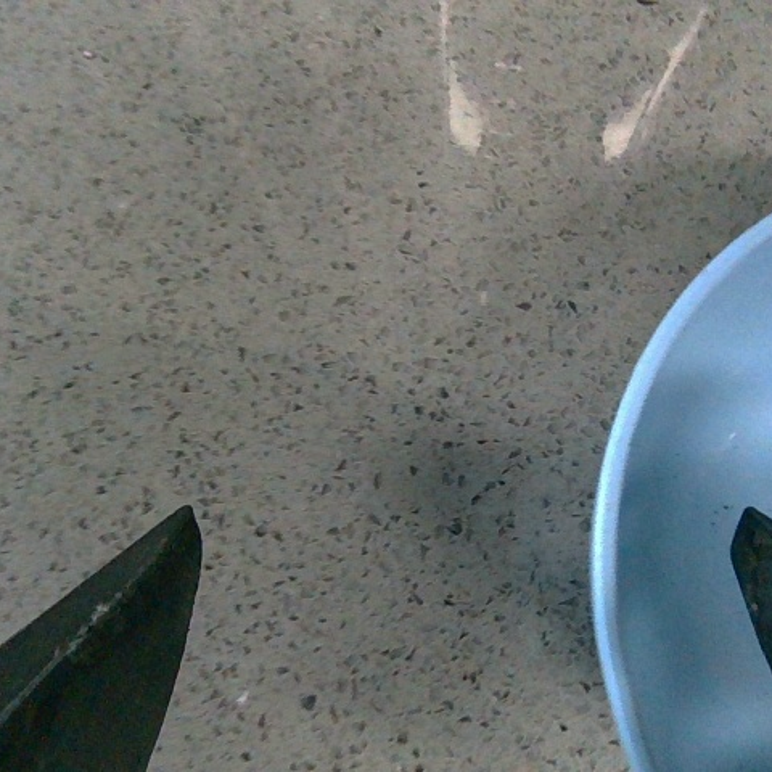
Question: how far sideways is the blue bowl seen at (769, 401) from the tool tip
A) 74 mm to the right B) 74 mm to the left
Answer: A

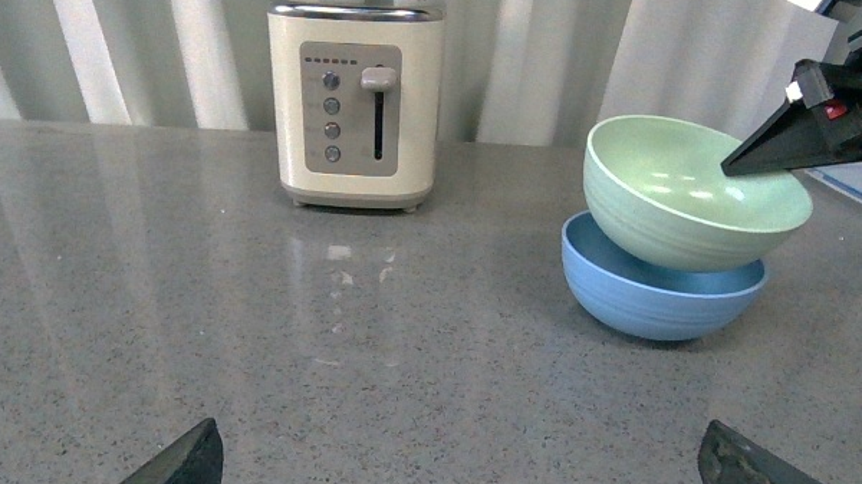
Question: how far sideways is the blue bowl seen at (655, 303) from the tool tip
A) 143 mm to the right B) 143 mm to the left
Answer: A

